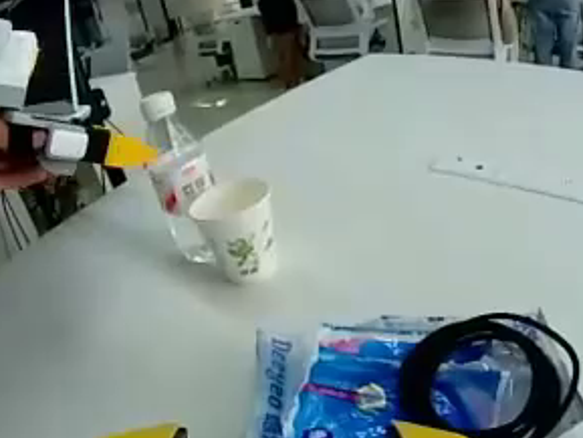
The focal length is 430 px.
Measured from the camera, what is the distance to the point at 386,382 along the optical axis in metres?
0.242

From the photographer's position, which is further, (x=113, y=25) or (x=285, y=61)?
(x=113, y=25)

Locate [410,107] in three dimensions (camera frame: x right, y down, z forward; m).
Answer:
(0.207, -0.194, 0.705)

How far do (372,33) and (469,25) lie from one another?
3.606 ft

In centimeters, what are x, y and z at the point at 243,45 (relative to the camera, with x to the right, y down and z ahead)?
(-49.0, -182.0, 418.5)

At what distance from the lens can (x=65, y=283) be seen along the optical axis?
1.488ft

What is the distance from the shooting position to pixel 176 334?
0.351 m

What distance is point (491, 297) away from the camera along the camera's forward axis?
1.023ft

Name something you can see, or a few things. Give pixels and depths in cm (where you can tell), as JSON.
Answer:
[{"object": "packet", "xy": [366, 388], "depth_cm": 24.1}, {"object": "bottle", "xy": [180, 180], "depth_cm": 38.9}, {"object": "cup", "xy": [243, 229], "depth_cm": 35.4}, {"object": "cable", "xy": [491, 382]}]

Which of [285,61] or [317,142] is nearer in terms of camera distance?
[317,142]

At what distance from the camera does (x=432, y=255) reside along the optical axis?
1.217 feet

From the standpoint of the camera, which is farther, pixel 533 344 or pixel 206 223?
pixel 206 223

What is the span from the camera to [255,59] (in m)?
4.195

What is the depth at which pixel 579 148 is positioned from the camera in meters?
0.483

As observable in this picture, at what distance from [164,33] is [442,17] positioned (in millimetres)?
3797

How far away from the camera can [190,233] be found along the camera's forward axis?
0.418 metres

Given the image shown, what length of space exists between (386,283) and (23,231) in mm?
1801

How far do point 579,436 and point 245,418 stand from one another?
0.732 feet
